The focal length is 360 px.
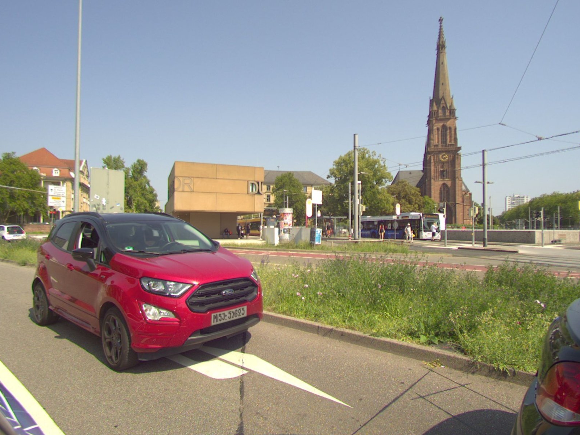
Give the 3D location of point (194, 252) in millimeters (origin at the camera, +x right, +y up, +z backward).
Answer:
(-1097, -392, -4113)

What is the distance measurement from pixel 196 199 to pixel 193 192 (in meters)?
0.71

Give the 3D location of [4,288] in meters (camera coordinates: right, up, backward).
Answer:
(-6.76, -1.62, -8.50)

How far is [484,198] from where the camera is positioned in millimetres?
27122

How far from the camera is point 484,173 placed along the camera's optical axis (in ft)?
89.3

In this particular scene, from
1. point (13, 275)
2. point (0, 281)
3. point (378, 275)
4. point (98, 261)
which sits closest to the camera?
point (98, 261)

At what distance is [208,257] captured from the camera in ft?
13.5

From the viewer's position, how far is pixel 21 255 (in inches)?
512

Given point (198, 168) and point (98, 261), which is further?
point (198, 168)

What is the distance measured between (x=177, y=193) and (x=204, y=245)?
3170cm

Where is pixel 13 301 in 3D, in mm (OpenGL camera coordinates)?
(-5359, -1583, -6973)

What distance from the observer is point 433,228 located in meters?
35.3

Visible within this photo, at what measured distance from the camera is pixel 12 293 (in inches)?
311

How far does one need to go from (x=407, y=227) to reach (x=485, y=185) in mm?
7772

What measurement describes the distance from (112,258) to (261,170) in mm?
34954

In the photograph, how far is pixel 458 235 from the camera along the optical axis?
149 ft

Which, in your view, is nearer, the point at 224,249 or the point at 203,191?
the point at 224,249

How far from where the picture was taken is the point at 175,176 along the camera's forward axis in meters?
35.1

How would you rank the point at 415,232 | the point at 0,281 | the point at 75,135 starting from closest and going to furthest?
the point at 0,281
the point at 75,135
the point at 415,232

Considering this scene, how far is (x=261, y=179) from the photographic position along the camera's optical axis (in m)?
38.3

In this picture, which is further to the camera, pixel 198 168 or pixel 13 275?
pixel 198 168

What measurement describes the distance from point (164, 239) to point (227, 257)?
177 centimetres

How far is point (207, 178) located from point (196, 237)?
105 ft
